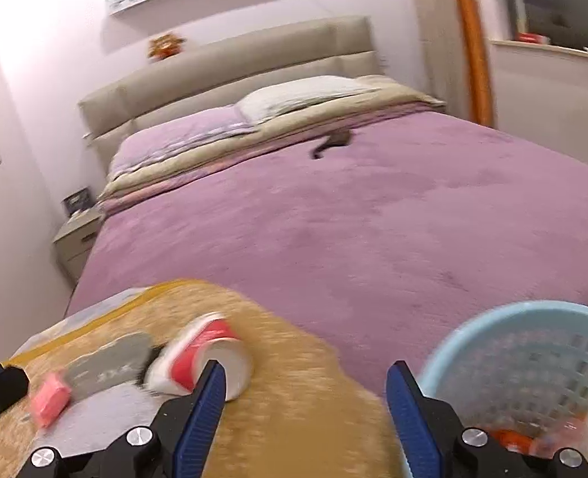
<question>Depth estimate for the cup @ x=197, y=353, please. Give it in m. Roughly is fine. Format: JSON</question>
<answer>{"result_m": 0.23}</answer>
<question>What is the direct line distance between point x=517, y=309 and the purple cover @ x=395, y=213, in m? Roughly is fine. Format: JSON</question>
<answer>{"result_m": 0.55}</answer>
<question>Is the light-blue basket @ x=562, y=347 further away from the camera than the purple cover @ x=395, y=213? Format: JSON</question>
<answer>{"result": false}</answer>
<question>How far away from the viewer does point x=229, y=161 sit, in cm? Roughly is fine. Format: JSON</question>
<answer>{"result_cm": 148}</answer>
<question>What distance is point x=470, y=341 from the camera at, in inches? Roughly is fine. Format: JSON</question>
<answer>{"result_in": 10}</answer>
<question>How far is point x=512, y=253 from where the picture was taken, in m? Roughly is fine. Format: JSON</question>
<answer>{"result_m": 0.59}</answer>
